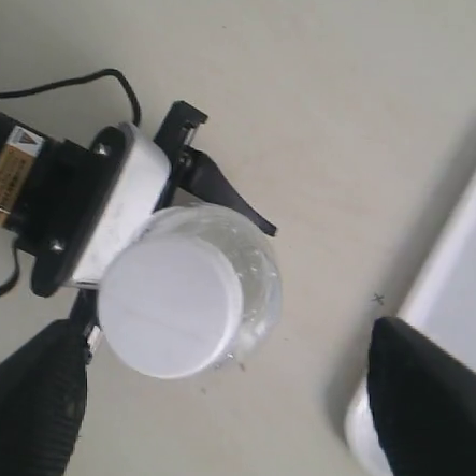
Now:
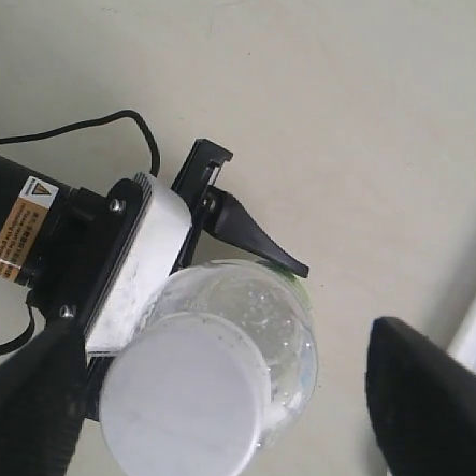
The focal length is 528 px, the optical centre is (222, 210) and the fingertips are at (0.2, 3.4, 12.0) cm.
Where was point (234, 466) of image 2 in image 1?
[210, 352]
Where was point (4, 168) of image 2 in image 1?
out of view
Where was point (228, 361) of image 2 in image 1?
[206, 265]
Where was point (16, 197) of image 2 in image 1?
[4, 143]
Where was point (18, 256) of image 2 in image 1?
[7, 200]
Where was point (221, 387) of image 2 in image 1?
[200, 287]
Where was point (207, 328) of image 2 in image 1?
[190, 241]
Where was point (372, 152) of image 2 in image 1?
[337, 124]
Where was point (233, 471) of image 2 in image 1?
[209, 355]
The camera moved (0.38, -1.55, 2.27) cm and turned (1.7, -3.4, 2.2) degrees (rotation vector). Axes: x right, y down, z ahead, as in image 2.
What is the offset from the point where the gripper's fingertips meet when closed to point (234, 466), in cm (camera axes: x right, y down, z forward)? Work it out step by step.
Same point in image 1: (210, 352)
Lens distortion: small
Corrected for the turn = (210, 352) rotated by (-1.7, 3.4, -2.2) degrees = (247, 369)
Shift in y = 369 − 466 = -97 px
Pixels from centre = 369 − 210 = 159 px
Depth = (focal length × move down − pixels from centre × move ahead) / shift = (528 × (-1.55) − 159 × 2.27) / (-97) = (-818.4 − 360.93) / (-97) = -1179.33 / (-97) = 12.2 cm
Right of the camera = (x − centre x) × depth / focal length = (234 − 222) × 12.2 / 528 = 0.3 cm
Down from the camera = (y − centre y) × depth / focal length = (466 − 210) × 12.2 / 528 = 5.9 cm
From the fingertips = (right, down, depth) − fingertips = (0.3, 5.9, 12.2) − (0.2, 3.4, 12.0) = (0.1, 2.5, 0.2) cm
Would closing now pinch that exact spot? no
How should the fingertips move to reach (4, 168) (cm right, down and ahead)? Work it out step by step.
Same point in image 1: out of view, so can't triangulate
Estimated depth ≈ 26.6 cm
Right of the camera = (x − centre x) × depth / focal length = (4 − 222) × 26.6 / 528 = -11.0 cm
Down from the camera = (y − centre y) × depth / focal length = (168 − 210) × 26.6 / 528 = -2.1 cm
From the fingertips = (right, down, depth) − fingertips = (-11.0, -2.1, 26.6) − (0.2, 3.4, 12.0) = (-11.2, -5.5, 14.6) cm
Would closing now pinch that exact spot? no
